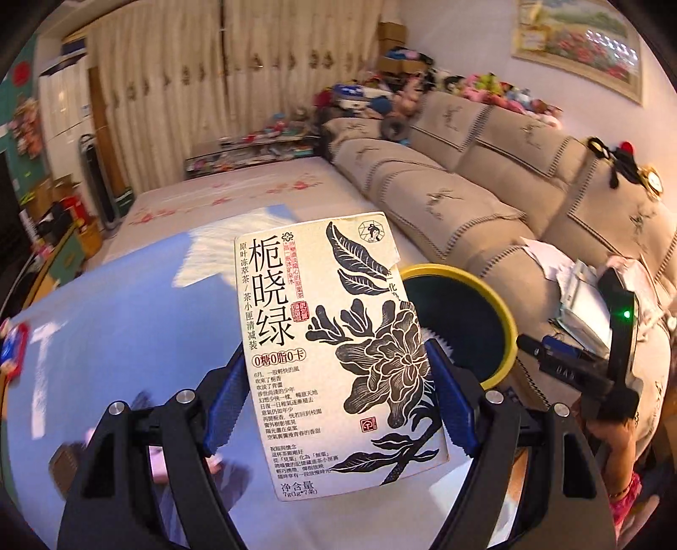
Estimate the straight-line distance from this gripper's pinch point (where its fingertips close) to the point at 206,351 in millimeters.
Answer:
184

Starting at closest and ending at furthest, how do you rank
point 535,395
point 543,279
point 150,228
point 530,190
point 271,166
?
point 535,395, point 543,279, point 530,190, point 150,228, point 271,166

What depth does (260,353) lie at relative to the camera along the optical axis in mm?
91

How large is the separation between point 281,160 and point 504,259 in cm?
205.9

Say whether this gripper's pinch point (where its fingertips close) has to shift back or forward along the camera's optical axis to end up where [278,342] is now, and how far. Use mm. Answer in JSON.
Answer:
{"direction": "back", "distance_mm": 38}

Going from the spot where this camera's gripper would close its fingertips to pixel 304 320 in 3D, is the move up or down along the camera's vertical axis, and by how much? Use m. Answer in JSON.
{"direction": "up", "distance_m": 0.020}

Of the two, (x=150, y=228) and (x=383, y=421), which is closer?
(x=383, y=421)

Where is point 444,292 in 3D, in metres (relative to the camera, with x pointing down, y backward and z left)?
(0.024, -0.443, -0.195)

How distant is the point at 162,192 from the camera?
1.866m

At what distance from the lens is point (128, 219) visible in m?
1.527

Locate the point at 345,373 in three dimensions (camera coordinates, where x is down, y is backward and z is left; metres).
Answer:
(0.034, -0.089, -0.003)

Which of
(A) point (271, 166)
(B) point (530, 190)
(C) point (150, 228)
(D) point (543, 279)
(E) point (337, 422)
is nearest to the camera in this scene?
(E) point (337, 422)

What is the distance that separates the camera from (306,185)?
1.792 metres

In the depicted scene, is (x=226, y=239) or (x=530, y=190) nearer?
(x=226, y=239)

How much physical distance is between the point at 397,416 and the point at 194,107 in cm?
289.1

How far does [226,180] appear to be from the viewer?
1.910 metres

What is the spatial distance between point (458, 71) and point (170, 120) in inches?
103.73

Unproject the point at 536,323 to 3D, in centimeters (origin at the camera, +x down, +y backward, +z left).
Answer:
(14.0, -63.8, -63.4)

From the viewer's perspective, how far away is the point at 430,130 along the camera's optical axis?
1644 millimetres

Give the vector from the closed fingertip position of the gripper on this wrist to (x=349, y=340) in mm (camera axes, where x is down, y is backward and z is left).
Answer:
(-12, 37, -5)

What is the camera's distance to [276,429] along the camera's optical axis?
0.264ft

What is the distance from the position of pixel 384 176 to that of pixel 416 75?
1.347 meters

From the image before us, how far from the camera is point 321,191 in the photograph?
1.714m

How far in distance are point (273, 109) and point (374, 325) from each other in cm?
291.3

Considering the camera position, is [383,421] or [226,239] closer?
[383,421]

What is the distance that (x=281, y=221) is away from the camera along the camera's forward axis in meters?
0.397

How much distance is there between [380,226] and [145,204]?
235.7 centimetres
